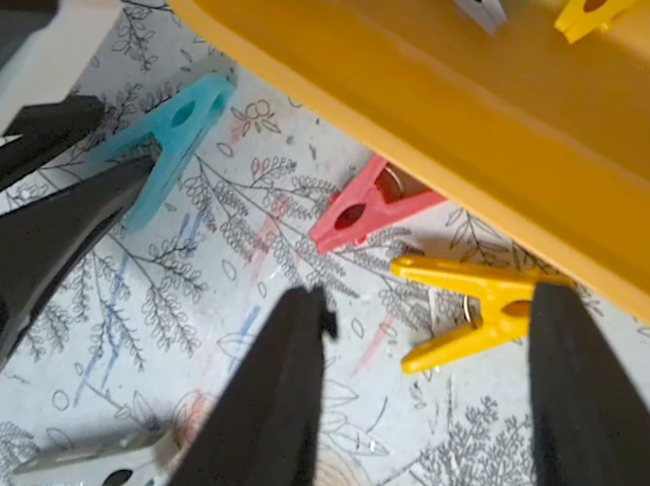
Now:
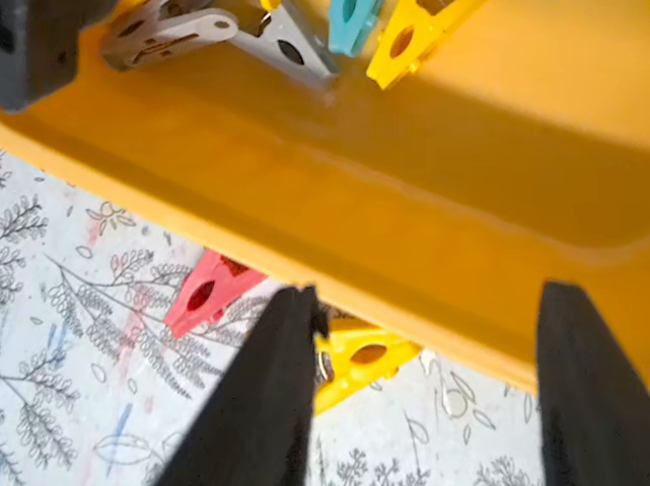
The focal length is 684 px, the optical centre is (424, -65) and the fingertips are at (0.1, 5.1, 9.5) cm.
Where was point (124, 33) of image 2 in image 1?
out of view
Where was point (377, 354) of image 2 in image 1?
[526, 310]
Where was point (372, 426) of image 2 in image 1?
[508, 378]
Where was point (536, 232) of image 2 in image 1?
out of view
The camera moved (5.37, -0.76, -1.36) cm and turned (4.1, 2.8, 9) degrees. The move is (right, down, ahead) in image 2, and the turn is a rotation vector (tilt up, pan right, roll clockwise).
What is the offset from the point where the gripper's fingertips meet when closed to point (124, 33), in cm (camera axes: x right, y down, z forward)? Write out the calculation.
Match in image 1: out of view, so can't triangulate
Estimated depth: about 24.2 cm
Right of the camera: about -10.6 cm
Down from the camera: about 3.3 cm
Offset = (right, down, depth) - fingertips = (-10.6, 3.3, 24.2) - (0.1, 5.1, 9.5) = (-10.7, -1.8, 14.7) cm
Between the fingers? no
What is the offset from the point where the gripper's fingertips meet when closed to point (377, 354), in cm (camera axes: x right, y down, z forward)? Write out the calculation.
Match in image 1: (526, 310)
Lens distortion: small
Without the rotation = (526, 310) rotated by (-4.1, -2.8, -9) degrees = (559, 354)
Disparity in x = 559 - 377 = 182 px
Pixels from centre = 559 - 424 = 135 px
Depth = (focal length * move right - pixels from centre * move ahead) / disparity = (684 * 5.37 - 135 * (-1.36)) / 182 = (3673.08 - (-183.6)) / 182 = 3856.68 / 182 = 21.2 cm
Right of the camera: about -1.5 cm
Down from the camera: about 12.2 cm
Offset = (right, down, depth) - fingertips = (-1.5, 12.2, 21.2) - (0.1, 5.1, 9.5) = (-1.6, 7.1, 11.7) cm
Between the fingers? no
